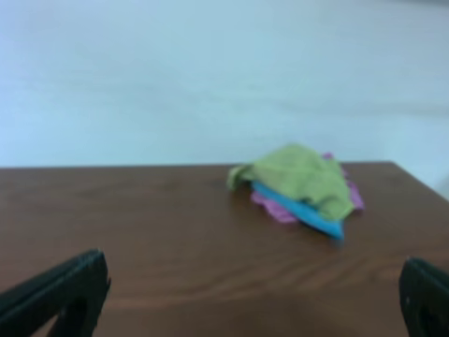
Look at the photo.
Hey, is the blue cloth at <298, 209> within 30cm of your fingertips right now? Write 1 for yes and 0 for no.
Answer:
0
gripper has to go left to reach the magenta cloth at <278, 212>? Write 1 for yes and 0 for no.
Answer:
0
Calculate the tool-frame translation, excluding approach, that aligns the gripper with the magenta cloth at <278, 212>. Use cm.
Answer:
right: 4.1cm; down: 20.0cm
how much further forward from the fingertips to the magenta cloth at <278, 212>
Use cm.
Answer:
34.8cm
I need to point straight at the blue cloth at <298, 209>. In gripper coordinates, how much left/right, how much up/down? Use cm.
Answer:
right: 7.2cm; down: 18.8cm
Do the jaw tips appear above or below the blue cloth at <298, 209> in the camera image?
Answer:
below
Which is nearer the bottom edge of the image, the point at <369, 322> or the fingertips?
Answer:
the point at <369, 322>
